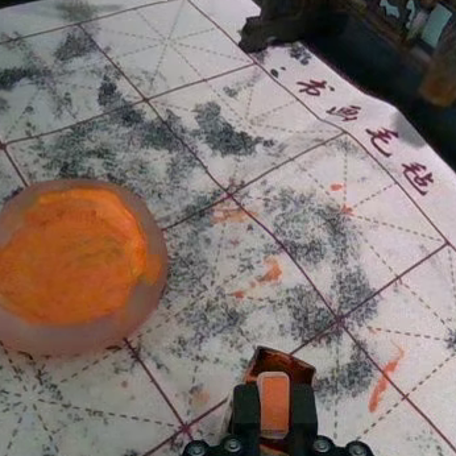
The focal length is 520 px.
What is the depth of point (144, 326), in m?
0.257
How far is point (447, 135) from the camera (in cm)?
37.8
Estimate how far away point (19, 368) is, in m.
0.236
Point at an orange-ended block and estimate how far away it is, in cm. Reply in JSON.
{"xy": [273, 384], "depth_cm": 15.5}
